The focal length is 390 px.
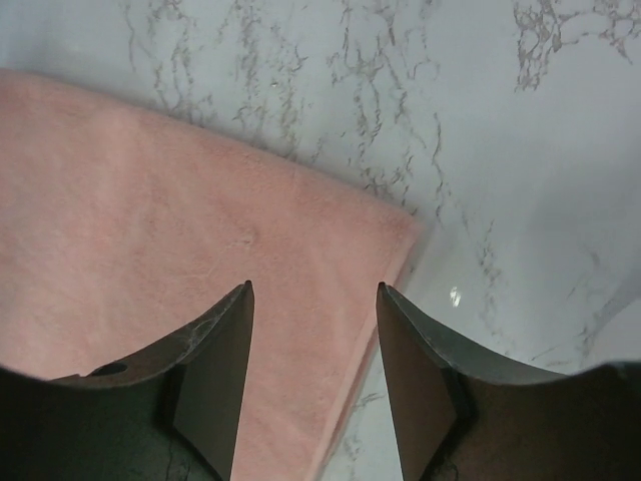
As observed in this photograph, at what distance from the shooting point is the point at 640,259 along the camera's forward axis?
215 millimetres

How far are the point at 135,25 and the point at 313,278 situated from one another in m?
0.227

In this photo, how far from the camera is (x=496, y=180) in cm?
23.0

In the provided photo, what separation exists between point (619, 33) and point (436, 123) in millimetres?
102

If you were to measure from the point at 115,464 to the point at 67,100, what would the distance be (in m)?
0.320

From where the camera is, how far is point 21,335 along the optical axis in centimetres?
33.4

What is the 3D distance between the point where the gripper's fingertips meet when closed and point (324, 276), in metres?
0.113

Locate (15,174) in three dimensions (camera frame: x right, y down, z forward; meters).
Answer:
(-0.250, -0.055, 0.319)

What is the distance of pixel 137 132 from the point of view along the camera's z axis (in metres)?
0.280

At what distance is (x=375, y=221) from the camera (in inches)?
9.89

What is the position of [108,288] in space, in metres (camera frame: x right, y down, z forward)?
(-0.162, 0.036, 0.300)

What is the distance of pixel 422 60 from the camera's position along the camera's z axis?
235 millimetres

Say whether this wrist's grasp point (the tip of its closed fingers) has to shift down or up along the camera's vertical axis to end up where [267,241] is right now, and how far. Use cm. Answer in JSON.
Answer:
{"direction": "up", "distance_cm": 2.1}

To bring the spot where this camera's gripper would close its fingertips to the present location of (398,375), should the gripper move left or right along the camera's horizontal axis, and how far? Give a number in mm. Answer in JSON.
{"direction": "right", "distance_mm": 25}

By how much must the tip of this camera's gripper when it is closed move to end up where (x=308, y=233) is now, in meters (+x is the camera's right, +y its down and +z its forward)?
(-0.005, -0.026, 0.113)

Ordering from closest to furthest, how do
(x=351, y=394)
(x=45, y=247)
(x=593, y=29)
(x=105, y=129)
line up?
(x=593, y=29)
(x=351, y=394)
(x=105, y=129)
(x=45, y=247)

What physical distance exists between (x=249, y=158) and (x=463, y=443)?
0.747 ft

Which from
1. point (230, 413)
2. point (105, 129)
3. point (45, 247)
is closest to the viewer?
point (230, 413)

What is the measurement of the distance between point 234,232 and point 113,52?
171mm

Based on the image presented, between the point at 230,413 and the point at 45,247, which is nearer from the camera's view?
the point at 230,413

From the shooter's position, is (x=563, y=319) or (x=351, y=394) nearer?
(x=563, y=319)

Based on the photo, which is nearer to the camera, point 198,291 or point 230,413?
point 230,413

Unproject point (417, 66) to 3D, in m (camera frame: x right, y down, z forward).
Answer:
(0.060, -0.106, 0.236)

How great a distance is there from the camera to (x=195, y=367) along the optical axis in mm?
82

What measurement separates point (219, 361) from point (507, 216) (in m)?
0.194

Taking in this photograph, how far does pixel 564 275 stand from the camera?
0.740ft

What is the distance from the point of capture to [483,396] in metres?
0.055
